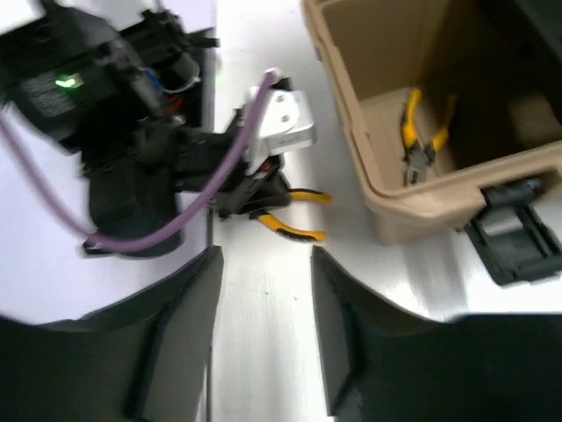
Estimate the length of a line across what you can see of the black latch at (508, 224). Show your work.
Real span ≈ 6.3 cm
Opposite edges: (498, 187), (525, 279)
Span in the image = √((525 - 498)² + (279 - 187)²) = 96 px
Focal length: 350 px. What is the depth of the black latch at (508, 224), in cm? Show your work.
Distance = focal length × real span / span in the image = 350 × 6.3 / 96 = 23.0 cm
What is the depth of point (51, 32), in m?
0.20
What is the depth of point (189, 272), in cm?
11.2
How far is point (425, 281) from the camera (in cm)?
37.0
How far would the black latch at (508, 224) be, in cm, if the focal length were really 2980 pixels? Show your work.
Distance = focal length × real span / span in the image = 2980 × 6.3 / 96 = 195.6 cm
